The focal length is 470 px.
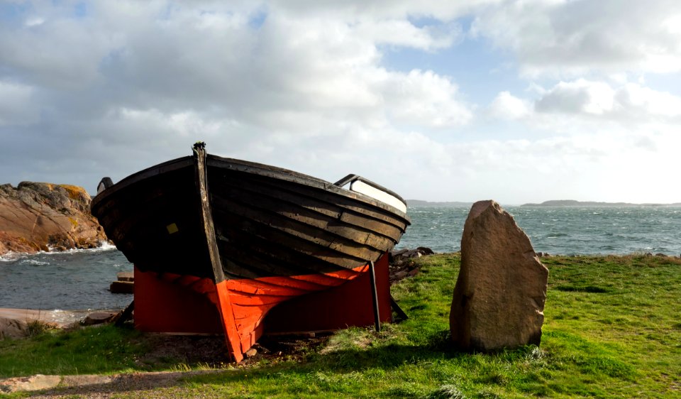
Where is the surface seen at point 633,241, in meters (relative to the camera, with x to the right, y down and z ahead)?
(20.30, 2.92, 32.62)

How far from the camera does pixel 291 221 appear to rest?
20.4 ft

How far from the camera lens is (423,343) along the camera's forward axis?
6.58m

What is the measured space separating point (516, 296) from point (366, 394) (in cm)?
233

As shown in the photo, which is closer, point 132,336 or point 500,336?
point 500,336

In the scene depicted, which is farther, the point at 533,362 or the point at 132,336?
the point at 132,336

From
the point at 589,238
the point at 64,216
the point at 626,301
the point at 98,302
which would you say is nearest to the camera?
the point at 626,301

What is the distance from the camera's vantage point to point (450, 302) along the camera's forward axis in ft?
32.0

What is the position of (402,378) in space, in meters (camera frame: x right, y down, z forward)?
(0.69, 1.99, 5.23)

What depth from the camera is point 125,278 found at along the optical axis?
16.9 metres

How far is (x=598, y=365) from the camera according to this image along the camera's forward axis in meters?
5.48

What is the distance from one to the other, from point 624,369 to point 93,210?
7.95 meters

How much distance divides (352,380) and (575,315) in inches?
201

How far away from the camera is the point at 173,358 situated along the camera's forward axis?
6832 millimetres

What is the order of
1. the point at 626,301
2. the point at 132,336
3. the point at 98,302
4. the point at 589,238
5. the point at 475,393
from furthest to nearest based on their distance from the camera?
1. the point at 589,238
2. the point at 98,302
3. the point at 626,301
4. the point at 132,336
5. the point at 475,393

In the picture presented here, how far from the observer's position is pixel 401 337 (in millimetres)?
6988

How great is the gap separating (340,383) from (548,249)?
2558 cm

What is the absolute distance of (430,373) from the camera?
5.34m

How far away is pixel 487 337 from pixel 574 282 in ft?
22.1

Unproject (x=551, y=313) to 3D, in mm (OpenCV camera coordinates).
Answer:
(3823, 2063, 8539)

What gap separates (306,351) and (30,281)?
625 inches

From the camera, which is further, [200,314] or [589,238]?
[589,238]

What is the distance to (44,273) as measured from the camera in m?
19.5
